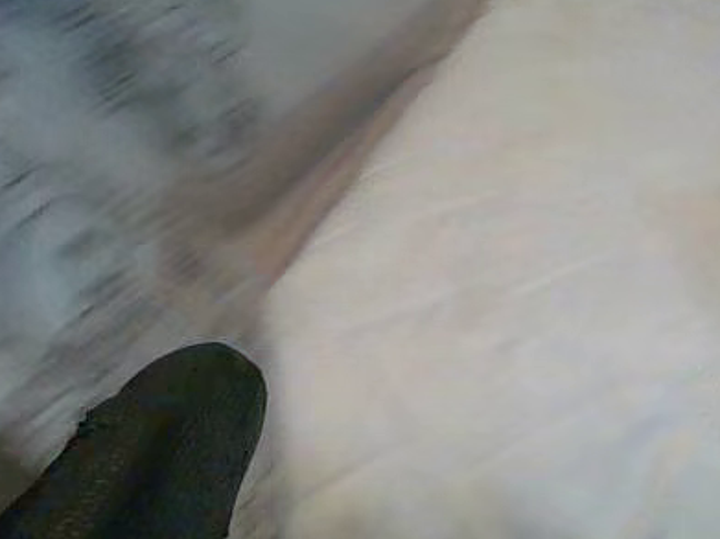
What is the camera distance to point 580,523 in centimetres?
34.3

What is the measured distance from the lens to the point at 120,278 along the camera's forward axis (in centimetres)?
31.1

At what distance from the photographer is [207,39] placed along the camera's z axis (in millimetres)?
515

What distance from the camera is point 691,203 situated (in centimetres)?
53.7

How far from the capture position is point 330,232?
58.1 cm

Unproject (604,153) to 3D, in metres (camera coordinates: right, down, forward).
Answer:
(0.207, -0.098, 0.628)

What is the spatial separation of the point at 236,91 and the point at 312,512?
29.8 cm

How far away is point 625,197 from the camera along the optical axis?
560 millimetres

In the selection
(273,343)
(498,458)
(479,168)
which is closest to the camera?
(498,458)

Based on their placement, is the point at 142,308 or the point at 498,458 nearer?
the point at 142,308

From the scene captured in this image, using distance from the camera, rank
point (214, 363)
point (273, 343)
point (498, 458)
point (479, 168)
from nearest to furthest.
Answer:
1. point (214, 363)
2. point (498, 458)
3. point (273, 343)
4. point (479, 168)

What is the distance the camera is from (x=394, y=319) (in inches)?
18.56

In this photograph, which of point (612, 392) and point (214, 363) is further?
point (612, 392)

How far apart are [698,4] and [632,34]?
0.437 feet

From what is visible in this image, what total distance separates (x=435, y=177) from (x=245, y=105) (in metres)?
0.173

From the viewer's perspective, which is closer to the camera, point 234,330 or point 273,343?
point 234,330

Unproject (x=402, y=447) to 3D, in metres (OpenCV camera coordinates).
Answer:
(0.023, 0.093, 0.386)

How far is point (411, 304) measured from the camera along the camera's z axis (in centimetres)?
48.3

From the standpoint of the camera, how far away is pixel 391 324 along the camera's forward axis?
0.468 m

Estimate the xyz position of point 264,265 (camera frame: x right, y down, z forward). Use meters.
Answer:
(-0.065, -0.002, 0.539)

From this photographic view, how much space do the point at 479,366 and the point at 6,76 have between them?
281 millimetres

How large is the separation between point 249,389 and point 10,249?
0.224 m

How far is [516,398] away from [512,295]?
3.73 inches
